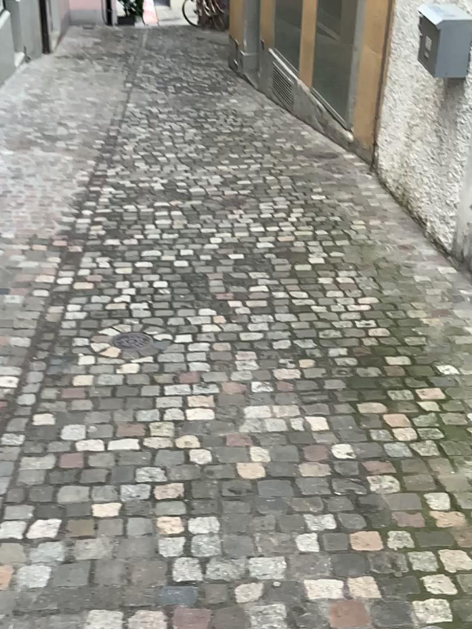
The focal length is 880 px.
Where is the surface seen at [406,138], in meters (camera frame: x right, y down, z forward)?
(0.95, -0.99, 5.06)

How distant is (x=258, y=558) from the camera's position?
7.96 feet

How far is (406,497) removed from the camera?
271cm

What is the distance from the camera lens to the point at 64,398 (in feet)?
10.8

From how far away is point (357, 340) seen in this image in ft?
12.5

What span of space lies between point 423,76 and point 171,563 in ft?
10.8

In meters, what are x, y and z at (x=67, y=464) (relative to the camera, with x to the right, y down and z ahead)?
(-0.55, 0.49, 2.86)

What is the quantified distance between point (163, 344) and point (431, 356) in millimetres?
1114

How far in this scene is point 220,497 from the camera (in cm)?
270

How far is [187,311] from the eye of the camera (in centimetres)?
408

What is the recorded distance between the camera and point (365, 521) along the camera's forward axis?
8.50ft

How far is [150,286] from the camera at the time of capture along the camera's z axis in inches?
171

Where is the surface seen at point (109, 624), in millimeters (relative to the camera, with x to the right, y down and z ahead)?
(-315, 775, 2162)

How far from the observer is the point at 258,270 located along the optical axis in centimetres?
457
